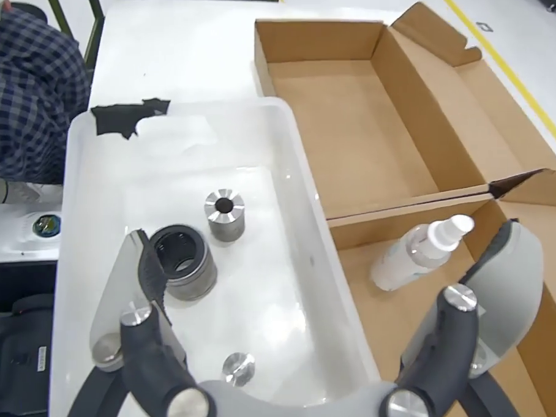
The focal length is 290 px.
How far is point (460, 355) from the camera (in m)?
0.072
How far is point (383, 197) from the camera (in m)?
0.373
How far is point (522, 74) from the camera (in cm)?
164.0
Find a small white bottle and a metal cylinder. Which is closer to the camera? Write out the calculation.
Small white bottle: at (425, 246), depth ≈ 22.9 cm
Metal cylinder: at (224, 206), depth ≈ 29.0 cm
Depths: 22.9 < 29.0
Closer to the camera: small white bottle
